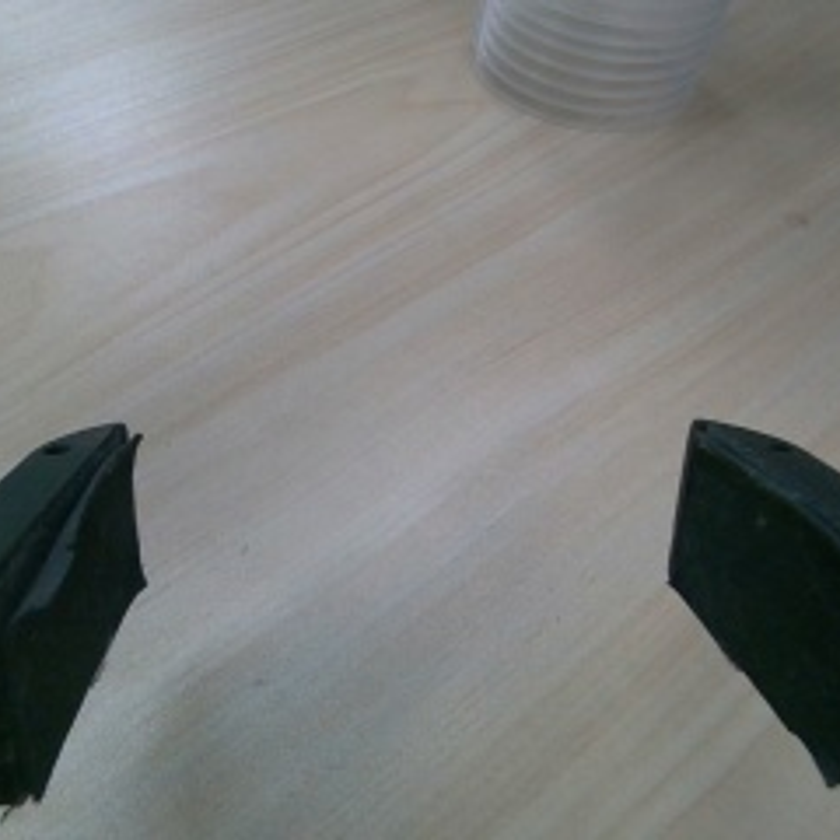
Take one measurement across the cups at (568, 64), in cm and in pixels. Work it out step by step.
Actual size ≈ 6.3 cm
Edges: (477, 64), (701, 64)
Size in pixels = 701 - 477 = 224 px
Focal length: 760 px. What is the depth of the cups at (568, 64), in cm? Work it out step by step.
Distance from the camera = focal length * actual size / size in pixels = 760 * 6.3 / 224 = 21.4 cm
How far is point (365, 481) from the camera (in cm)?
15.4
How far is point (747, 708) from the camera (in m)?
0.133
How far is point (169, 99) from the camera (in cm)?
22.0
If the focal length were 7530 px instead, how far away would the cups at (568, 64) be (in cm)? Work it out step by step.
Distance from the camera = focal length * actual size / size in pixels = 7530 * 6.3 / 224 = 211.8 cm
